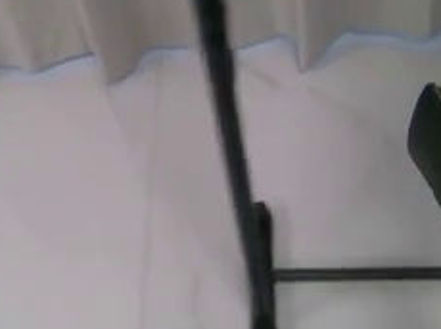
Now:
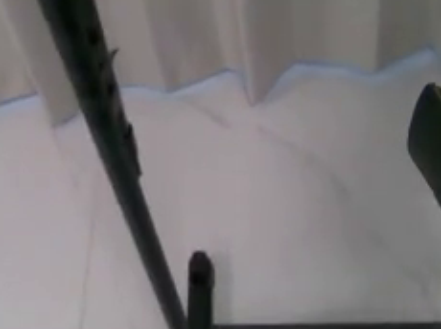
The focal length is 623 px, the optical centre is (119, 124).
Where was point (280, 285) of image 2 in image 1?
[339, 235]
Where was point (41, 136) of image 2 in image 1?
[95, 94]
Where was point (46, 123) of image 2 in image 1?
[101, 81]
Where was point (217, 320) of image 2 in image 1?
[278, 265]
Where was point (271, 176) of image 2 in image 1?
[325, 135]
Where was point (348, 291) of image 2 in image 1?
[405, 240]
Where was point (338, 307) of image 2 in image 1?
[396, 254]
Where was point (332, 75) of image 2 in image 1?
[381, 42]
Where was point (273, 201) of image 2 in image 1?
[328, 158]
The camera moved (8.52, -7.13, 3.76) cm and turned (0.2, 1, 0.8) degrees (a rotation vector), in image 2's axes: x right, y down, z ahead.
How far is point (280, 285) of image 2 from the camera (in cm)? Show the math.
Match in image 1: (339, 235)
Lens distortion: small
With the camera's turn undone = (339, 235) rotated by (-0.2, -1, -0.8) degrees = (329, 234)
Shift in y = 234 - 285 = -51 px
Pixels from centre = 234 - 124 = 110 px
Depth = (focal length * move down - pixels from centre * move ahead) / shift = (623 * (-7.13) - 110 * 3.76) / (-51) = (-4441.99 - 413.6) / (-51) = -4855.59 / (-51) = 95.2 cm
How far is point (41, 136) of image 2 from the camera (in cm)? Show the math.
Match in image 1: (95, 94)
Lens distortion: small
With the camera's turn undone = (95, 94) rotated by (-0.2, -1, -0.8) degrees = (84, 97)
Shift in x = 84 - 41 = 43 px
Pixels from centre = 84 - 119 = -35 px
Depth = (focal length * move right - pixels from centre * move ahead) / shift = (623 * 8.52 - (-35) * 3.76) / 43 = (5307.96 - (-131.6)) / 43 = 5439.56 / 43 = 126.5 cm
